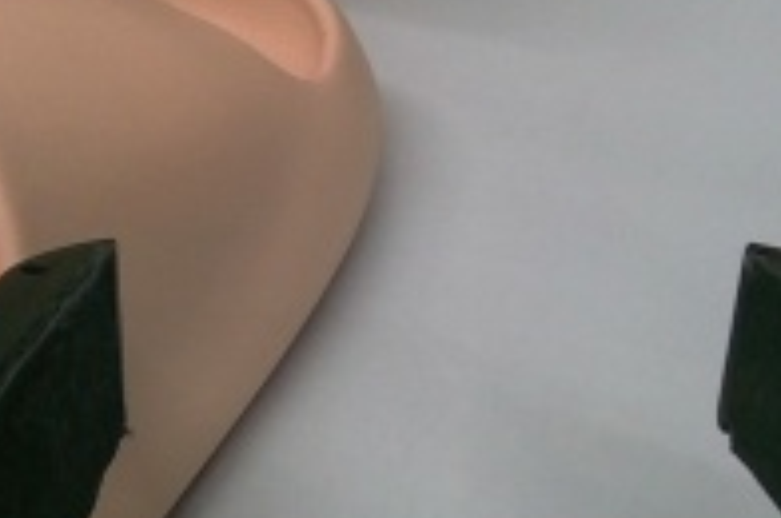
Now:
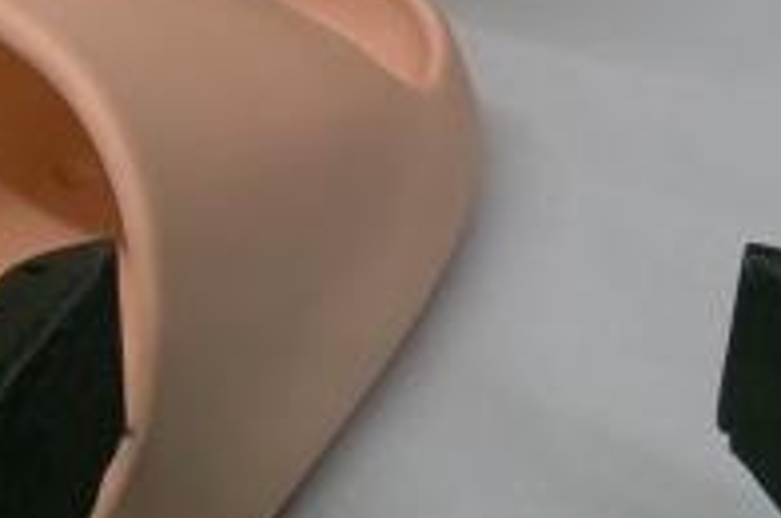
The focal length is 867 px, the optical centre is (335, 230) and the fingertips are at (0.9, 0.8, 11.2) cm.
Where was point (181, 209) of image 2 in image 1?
[47, 212]
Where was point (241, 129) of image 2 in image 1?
[112, 130]
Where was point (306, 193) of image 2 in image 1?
[186, 188]
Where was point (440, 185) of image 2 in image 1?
[332, 172]
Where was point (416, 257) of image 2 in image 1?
[312, 243]
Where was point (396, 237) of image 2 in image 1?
[287, 225]
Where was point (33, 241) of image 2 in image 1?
out of view
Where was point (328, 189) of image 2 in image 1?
[210, 183]
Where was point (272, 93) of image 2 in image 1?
[146, 93]
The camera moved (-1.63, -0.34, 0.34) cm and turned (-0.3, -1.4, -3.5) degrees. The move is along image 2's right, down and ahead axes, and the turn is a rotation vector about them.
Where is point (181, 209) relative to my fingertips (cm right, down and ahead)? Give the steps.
Same point in image 1: (47, 212)
Lens distortion: small
Without the rotation = (47, 212) rotated by (0.3, 1.4, 3.5) degrees = (72, 191)
Parallax in x = 72 - 181 = -109 px
Pixels from centre = 72 - 335 = -263 px
Depth = (focal length · move right - pixels from centre · move ahead) / parallax = (867 · (-1.63) - (-263) · 0.34) / (-109) = (-1413.21 - (-89.42)) / (-109) = -1323.79 / (-109) = 12.1 cm
Right of the camera = (x - centre x) · depth / focal length = (181 - 335) · 12.1 / 867 = -2.1 cm
Down from the camera = (y - centre y) · depth / focal length = (209 - 230) · 12.1 / 867 = -0.3 cm
Offset = (right, down, depth) - fingertips = (-2.1, -0.3, 12.1) - (0.9, 0.8, 11.2) = (-3.0, -1.1, 0.9) cm
Is that point where the fingertips would close? maybe
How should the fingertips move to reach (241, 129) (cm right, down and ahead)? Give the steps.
Same point in image 1: (112, 130)
Lens distortion: small
Without the rotation = (112, 130) rotated by (0.3, 1.4, 3.5) degrees = (141, 113)
Parallax in x = 141 - 241 = -100 px
Pixels from centre = 141 - 335 = -194 px
Depth = (focal length · move right - pixels from centre · move ahead) / parallax = (867 · (-1.63) - (-194) · 0.34) / (-100) = (-1413.21 - (-65.96)) / (-100) = -1347.25 / (-100) = 13.5 cm
Right of the camera = (x - centre x) · depth / focal length = (241 - 335) · 13.5 / 867 = -1.5 cm
Down from the camera = (y - centre y) · depth / focal length = (129 - 230) · 13.5 / 867 = -1.6 cm
Offset = (right, down, depth) - fingertips = (-1.5, -1.6, 13.5) - (0.9, 0.8, 11.2) = (-2.4, -2.4, 2.3) cm
Is that point where the fingertips would close? no
